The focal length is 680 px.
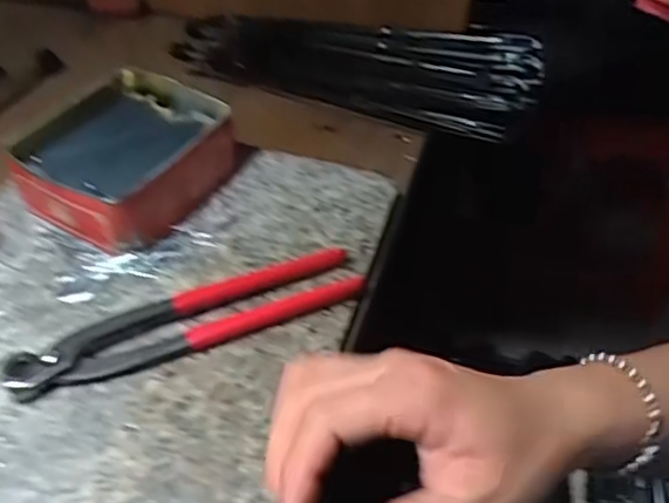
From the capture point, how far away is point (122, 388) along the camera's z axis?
1.183ft

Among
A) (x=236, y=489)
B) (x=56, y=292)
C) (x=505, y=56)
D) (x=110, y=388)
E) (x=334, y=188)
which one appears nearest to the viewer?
(x=236, y=489)

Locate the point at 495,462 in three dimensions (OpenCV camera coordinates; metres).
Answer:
(0.058, 0.076, 0.245)

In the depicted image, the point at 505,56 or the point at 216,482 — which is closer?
the point at 216,482

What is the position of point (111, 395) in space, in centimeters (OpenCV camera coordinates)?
(-11.7, 7.5, 35.8)

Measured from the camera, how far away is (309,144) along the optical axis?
0.58 meters

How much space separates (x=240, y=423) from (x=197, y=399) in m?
0.03

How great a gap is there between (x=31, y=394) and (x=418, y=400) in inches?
8.50

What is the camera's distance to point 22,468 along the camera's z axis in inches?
12.93

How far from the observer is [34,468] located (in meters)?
0.33

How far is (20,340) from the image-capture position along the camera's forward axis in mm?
380

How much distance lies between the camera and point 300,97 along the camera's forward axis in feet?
1.94

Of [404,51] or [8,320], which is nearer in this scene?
[8,320]

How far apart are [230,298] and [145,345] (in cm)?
5.4

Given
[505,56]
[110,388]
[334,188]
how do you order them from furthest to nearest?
[505,56], [334,188], [110,388]

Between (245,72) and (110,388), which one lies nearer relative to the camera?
(110,388)

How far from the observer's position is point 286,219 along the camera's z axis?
0.46 meters

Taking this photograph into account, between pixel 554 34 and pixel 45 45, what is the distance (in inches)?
24.58

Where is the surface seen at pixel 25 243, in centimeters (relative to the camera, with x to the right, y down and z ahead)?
(-19.5, -0.5, 43.1)

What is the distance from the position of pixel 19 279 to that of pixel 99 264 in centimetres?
4.7

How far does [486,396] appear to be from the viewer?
25.5 centimetres

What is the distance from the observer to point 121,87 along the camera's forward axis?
49.4 cm

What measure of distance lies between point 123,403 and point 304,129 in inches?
11.84
